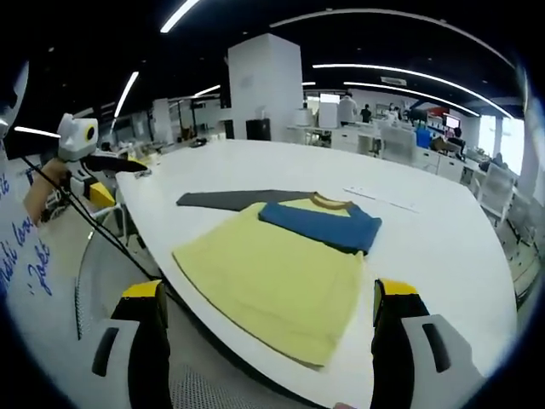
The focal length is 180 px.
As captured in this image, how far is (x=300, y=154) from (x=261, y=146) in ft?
1.232

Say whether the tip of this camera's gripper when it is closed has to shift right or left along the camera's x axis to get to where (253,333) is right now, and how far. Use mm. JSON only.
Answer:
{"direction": "left", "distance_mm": 35}

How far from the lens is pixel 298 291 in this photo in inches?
10.65

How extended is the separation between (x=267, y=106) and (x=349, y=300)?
3.095 metres

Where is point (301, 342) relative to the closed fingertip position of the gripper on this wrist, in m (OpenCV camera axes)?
(0.031, 0.134, 0.063)

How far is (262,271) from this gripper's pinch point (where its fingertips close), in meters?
0.201

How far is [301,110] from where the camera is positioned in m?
2.462

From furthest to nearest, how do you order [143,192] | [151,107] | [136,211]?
[151,107] → [143,192] → [136,211]

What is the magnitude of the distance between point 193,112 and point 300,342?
22.504 feet

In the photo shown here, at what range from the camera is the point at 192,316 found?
24.4 centimetres

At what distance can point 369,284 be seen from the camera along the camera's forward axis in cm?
26.4

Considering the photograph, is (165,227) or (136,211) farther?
(136,211)

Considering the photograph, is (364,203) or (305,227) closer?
(305,227)

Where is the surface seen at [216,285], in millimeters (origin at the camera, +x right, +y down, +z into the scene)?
(-95, 143, 288)

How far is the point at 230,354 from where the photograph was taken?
193 millimetres

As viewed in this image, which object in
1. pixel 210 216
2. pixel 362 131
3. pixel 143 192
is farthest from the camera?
pixel 362 131

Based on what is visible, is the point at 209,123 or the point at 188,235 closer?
the point at 188,235

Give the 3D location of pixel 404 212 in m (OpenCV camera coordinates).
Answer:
(0.418, 0.025, 0.445)

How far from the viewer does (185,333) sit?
8.54 inches

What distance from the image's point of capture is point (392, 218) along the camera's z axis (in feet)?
1.406

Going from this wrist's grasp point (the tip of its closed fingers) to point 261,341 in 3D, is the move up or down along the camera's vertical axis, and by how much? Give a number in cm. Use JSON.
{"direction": "down", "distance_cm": 13.6}

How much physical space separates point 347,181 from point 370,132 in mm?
2031

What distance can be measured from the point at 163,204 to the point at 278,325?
56.1 centimetres

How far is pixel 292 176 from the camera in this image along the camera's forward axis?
2.356 ft

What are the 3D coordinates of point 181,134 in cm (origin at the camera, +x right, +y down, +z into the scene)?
(-323.2, -257.6, 566.1)

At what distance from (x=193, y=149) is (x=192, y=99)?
5491 mm

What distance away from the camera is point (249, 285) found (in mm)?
288
